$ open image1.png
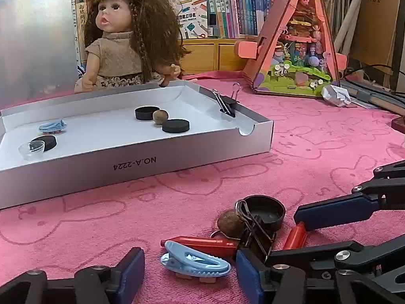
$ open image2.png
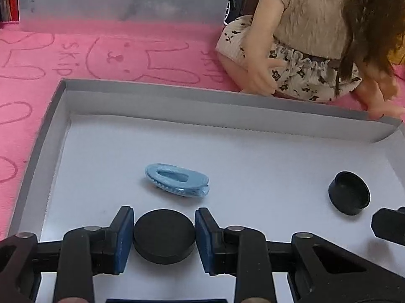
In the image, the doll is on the right.
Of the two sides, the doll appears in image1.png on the left.
